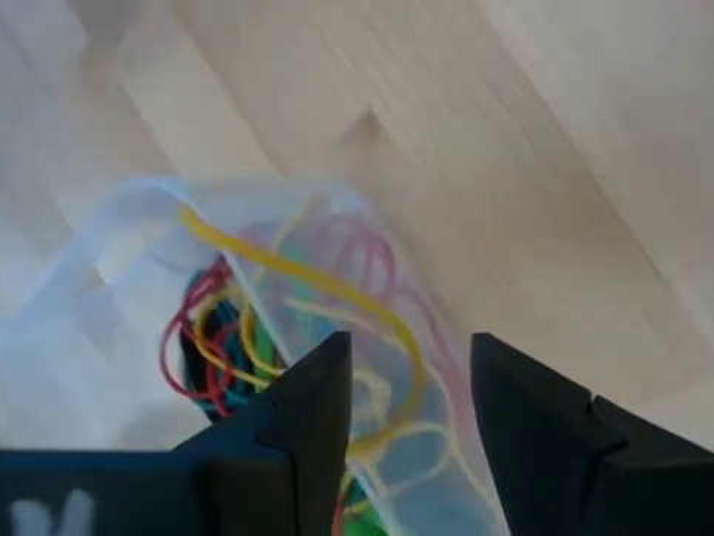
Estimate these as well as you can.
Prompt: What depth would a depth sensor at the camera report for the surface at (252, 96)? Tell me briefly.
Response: Around 7.5 inches.

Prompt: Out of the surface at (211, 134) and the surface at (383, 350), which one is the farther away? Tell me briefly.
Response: The surface at (211, 134).

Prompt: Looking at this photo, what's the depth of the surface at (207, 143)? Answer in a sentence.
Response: The depth is 8.3 inches.

